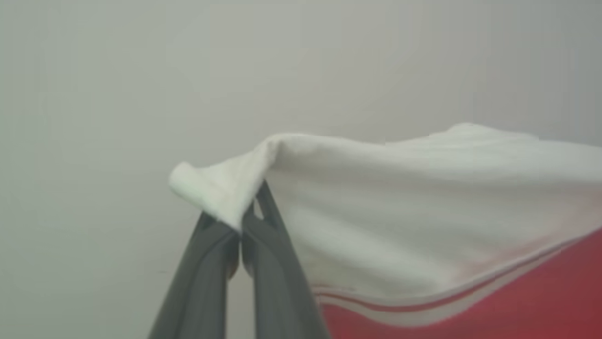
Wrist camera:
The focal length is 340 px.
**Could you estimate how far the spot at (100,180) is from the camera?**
Approximately 354 mm.

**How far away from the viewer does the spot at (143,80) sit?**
Roughly 329 mm.

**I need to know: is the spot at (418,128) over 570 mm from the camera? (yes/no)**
No.

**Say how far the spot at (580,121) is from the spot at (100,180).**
They're about 561 mm apart.

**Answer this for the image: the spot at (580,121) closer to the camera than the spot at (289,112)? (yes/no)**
No.

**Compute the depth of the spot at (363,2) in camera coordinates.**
Estimated at 346 mm.

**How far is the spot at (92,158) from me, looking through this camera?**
Approximately 344 mm.

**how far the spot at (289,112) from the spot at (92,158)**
About 225 mm, straight-line.

